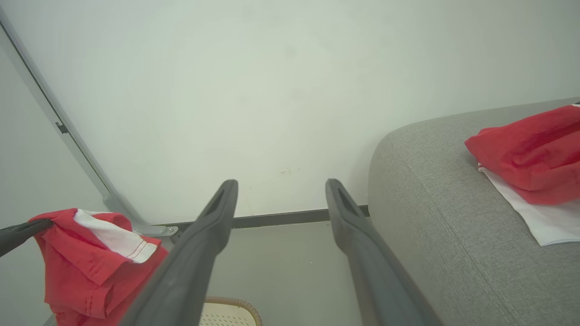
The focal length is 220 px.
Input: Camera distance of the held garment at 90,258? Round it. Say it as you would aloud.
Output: Nine inches.
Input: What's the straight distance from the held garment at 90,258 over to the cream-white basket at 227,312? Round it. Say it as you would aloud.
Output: Twelve inches.
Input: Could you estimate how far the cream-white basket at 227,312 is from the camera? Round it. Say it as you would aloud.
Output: Eighteen inches.
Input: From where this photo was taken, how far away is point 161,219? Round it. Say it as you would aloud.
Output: Thirty-four inches.
